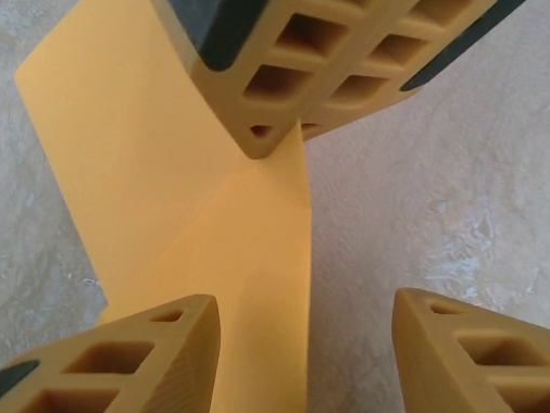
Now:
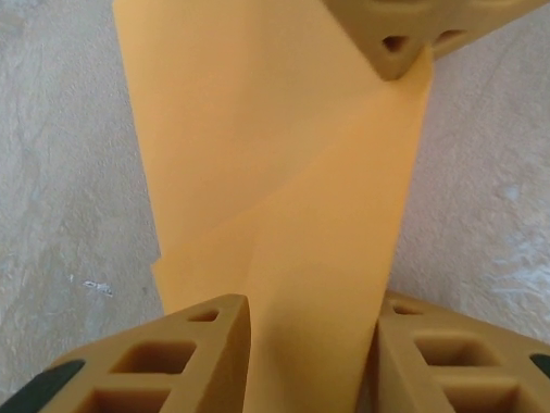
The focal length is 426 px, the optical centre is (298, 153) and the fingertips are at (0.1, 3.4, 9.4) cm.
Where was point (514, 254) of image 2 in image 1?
[442, 251]
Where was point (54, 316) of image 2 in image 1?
[52, 311]
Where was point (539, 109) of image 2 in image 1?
[461, 147]
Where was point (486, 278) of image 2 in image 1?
[422, 269]
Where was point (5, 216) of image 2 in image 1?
out of view
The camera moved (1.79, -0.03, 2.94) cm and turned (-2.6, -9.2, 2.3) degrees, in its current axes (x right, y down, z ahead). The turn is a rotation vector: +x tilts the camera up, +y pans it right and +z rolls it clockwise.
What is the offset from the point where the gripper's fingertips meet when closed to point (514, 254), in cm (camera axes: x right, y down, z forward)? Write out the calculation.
Same point in image 1: (442, 251)
Lens distortion: small
With the camera's turn undone = (442, 251) rotated by (2.6, 9.2, -2.3) degrees = (525, 229)
Parallax in y = 229 - 254 = -25 px
Pixels from centre = 229 - 153 = 76 px
Depth = (focal length · move down - pixels from centre · move ahead) / parallax = (426 · (-0.03) - 76 · 2.94) / (-25) = (-12.78 - 223.44) / (-25) = -236.22 / (-25) = 9.4 cm
Right of the camera = (x - centre x) · depth / focal length = (514 - 298) · 9.4 / 426 = 4.8 cm
Down from the camera = (y - centre y) · depth / focal length = (254 - 153) · 9.4 / 426 = 2.2 cm
Offset = (right, down, depth) - fingertips = (4.8, 2.2, 9.4) - (0.1, 3.4, 9.4) = (4.7, -1.2, 0.0) cm
Is that point where the fingertips would close? maybe
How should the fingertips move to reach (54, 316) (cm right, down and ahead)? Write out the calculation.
Same point in image 1: (52, 311)
Lens distortion: small
With the camera's turn undone = (52, 311) rotated by (2.6, 9.2, -2.3) degrees = (144, 286)
Parallax in x = 144 - 54 = 90 px
Pixels from centre = 144 - 298 = -154 px
Depth = (focal length · move right - pixels from centre · move ahead) / parallax = (426 · 1.79 - (-154) · 2.94) / 90 = (762.54 - (-452.76)) / 90 = 1215.3 / 90 = 13.5 cm
Right of the camera = (x - centre x) · depth / focal length = (54 - 298) · 13.5 / 426 = -7.7 cm
Down from the camera = (y - centre y) · depth / focal length = (316 - 153) · 13.5 / 426 = 5.2 cm
Offset = (right, down, depth) - fingertips = (-7.7, 5.2, 13.5) - (0.1, 3.4, 9.4) = (-7.8, 1.8, 4.1) cm
Is that point where the fingertips would close? no
